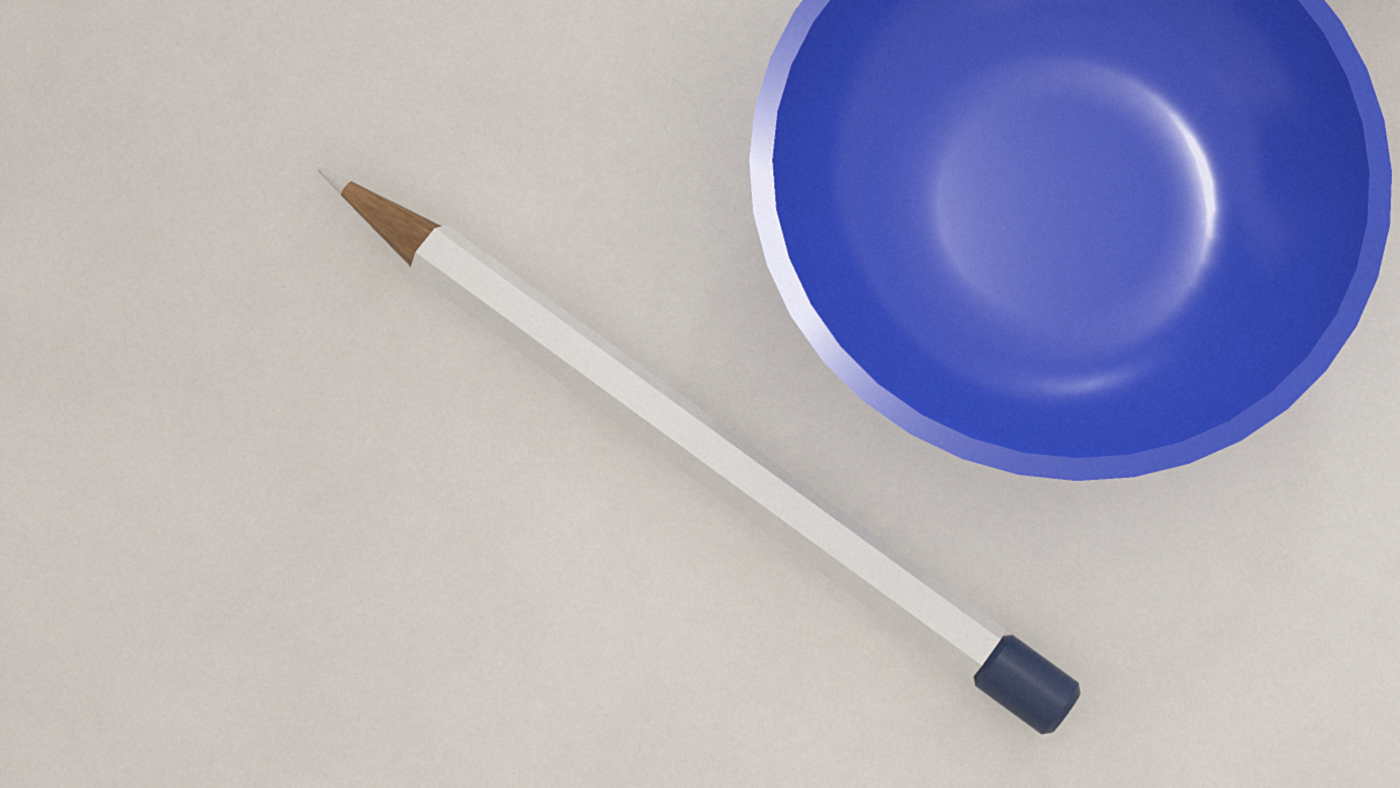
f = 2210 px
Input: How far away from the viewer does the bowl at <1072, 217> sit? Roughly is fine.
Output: Close to 0.31 metres.
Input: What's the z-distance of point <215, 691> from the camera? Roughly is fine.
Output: It's about 0.30 metres away.
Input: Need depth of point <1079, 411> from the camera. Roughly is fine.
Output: I'd estimate 0.30 metres.
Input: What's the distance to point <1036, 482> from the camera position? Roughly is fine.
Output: Approximately 0.30 metres.
